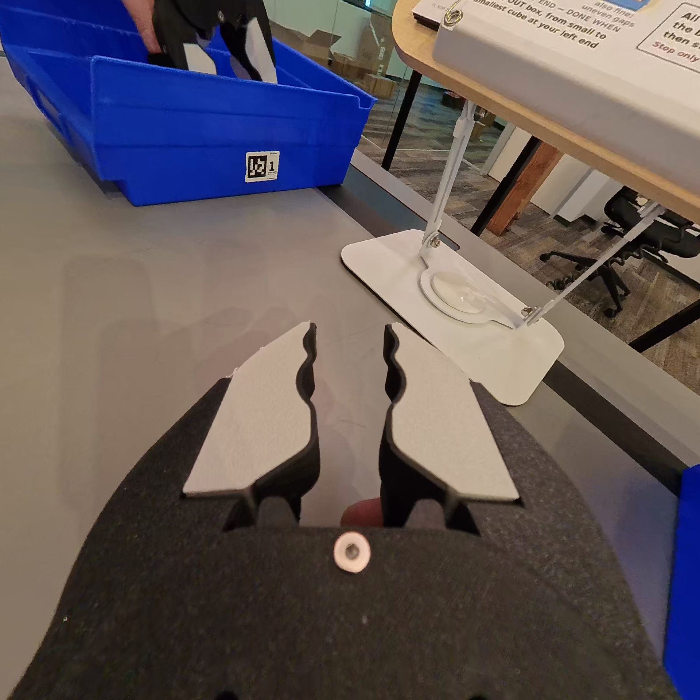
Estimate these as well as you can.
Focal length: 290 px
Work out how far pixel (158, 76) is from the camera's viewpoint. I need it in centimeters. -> 20.7 centimetres
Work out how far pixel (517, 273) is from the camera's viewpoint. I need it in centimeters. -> 40.1 centimetres
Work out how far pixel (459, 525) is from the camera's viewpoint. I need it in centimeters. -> 6.4 centimetres
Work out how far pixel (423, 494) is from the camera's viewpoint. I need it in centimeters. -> 6.7 centimetres
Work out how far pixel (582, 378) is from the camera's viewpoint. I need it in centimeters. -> 29.3 centimetres
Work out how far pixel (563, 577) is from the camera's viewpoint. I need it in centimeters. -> 5.0 centimetres
